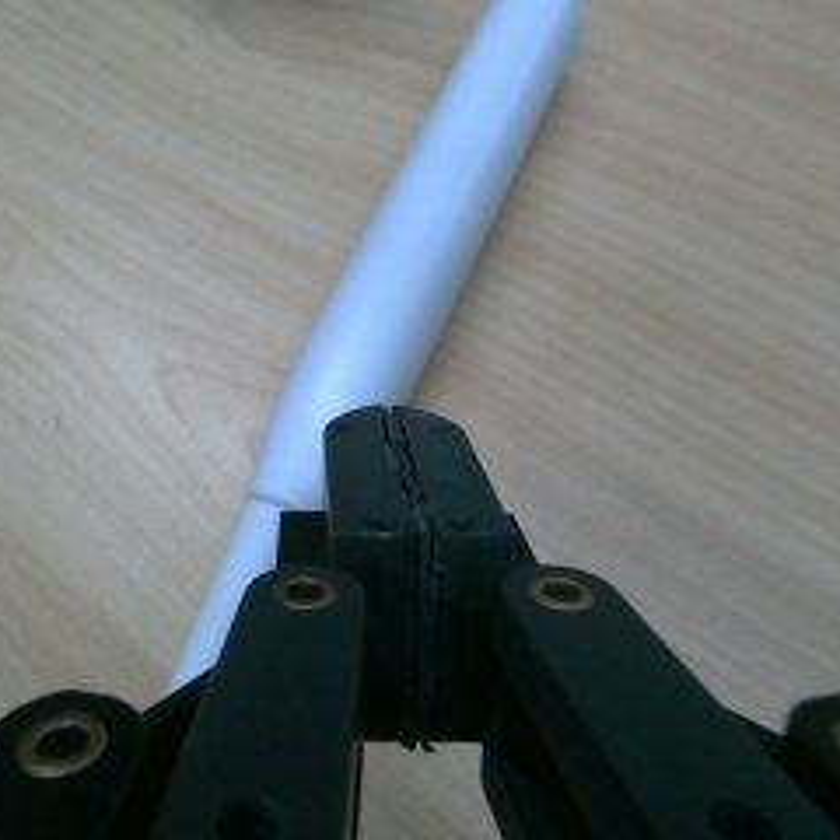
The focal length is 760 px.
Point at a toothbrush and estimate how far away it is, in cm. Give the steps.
Pixel: (442, 229)
Endpoints: (323, 318), (420, 366)
Apparent span = √((420 - 323)² + (366 - 318)²) = 108 px
Physical span ≈ 2.3 cm
Depth = focal length × physical span / apparent span = 760 × 2.3 / 108 = 16.2 cm
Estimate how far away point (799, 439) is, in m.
0.154
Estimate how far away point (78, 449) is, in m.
0.167
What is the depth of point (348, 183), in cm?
19.3
